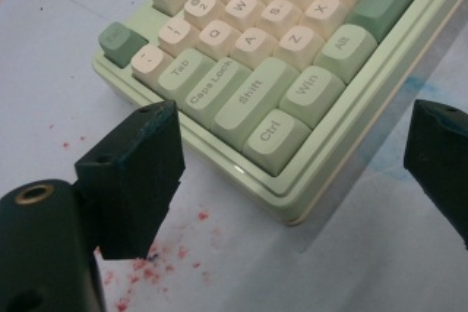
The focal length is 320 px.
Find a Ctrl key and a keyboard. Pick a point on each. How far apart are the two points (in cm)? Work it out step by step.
Ctrl key: pixel (281, 134), depth ≈ 11.7 cm
Keyboard: pixel (281, 49), depth ≈ 13.4 cm
Offset in the image plane ≈ 3.6 cm
Depth offset = 13.4 - 11.7 = 1.7 cm
Straight-line distance = √(offset in the image plane² + depth offset²) = √(3.6² + 1.7²) = 4.0 cm
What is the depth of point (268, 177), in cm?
11.8
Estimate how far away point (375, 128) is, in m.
0.138
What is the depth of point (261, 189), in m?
0.118
